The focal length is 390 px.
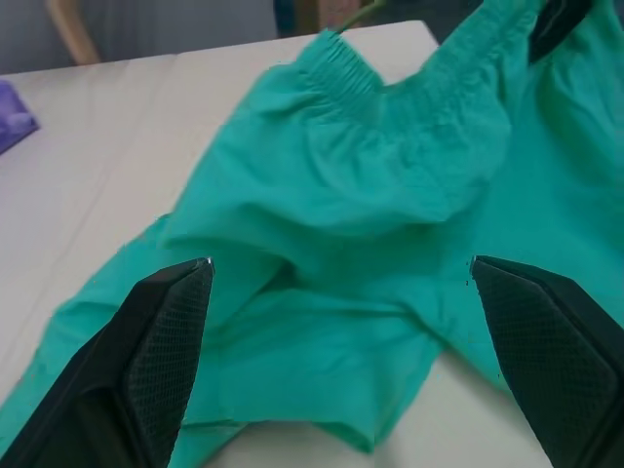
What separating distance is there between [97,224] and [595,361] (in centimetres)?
35.0

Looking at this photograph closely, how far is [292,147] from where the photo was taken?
16.3 centimetres

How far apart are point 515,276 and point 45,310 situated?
0.292 meters

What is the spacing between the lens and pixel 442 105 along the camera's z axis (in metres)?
0.185

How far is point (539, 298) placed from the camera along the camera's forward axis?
76 mm

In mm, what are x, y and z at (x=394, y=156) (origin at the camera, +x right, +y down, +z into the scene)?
(37, -37, 177)

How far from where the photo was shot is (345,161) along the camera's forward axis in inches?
6.65

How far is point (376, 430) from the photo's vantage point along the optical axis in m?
0.171

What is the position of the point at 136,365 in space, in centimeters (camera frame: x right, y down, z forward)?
(-2.8, 2.1, 6.1)

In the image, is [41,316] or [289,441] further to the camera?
[41,316]

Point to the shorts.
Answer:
[340, 194]

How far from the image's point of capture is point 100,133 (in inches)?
17.77

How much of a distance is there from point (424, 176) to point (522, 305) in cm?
10.6

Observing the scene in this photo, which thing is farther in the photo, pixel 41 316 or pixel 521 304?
pixel 41 316

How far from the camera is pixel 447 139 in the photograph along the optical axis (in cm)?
18.4

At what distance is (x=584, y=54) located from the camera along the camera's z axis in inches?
8.21

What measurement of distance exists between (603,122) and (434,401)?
0.177m

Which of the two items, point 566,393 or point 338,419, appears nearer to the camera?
point 566,393
